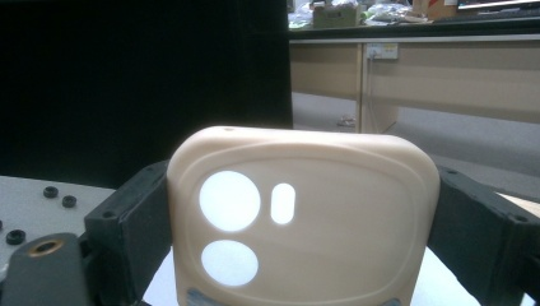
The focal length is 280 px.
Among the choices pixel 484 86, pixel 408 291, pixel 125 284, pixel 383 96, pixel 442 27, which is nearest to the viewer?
pixel 125 284

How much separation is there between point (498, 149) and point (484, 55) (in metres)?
0.78

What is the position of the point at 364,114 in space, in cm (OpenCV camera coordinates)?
(61.0, -25.2, 177.9)

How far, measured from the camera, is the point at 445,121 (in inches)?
84.47

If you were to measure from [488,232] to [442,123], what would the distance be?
8.024ft

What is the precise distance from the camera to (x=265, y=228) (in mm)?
85

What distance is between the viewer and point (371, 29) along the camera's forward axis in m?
1.03

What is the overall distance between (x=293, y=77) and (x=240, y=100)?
63.8cm

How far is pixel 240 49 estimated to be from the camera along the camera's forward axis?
1.44 m

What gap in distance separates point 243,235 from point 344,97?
184.0 cm

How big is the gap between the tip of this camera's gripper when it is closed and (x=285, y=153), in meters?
0.03

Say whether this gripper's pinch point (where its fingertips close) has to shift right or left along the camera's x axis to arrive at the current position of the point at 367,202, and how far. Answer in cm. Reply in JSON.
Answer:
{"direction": "right", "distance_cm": 2.0}

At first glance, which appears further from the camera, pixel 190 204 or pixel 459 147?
pixel 459 147

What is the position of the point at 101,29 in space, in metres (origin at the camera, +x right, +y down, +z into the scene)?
(-0.528, -0.386, 0.859)

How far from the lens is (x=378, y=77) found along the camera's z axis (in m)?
1.60

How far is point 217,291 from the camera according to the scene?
9.0 cm

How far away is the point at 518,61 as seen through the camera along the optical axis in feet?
3.87

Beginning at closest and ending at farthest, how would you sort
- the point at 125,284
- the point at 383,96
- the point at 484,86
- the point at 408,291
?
the point at 125,284
the point at 408,291
the point at 484,86
the point at 383,96

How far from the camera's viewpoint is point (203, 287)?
91 millimetres

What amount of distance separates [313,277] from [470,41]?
1576 millimetres

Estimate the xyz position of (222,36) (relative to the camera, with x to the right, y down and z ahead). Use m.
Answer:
(-0.230, -0.564, 1.332)

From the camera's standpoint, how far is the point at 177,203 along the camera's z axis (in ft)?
0.28

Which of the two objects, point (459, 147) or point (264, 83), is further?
point (459, 147)

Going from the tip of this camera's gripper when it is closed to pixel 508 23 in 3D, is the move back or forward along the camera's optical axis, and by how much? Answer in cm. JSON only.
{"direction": "forward", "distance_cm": 68.3}

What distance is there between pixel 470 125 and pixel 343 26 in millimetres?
1265

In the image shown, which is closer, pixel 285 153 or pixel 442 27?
pixel 285 153

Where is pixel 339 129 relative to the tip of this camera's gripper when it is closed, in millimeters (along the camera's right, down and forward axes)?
(545, -197, 2101)
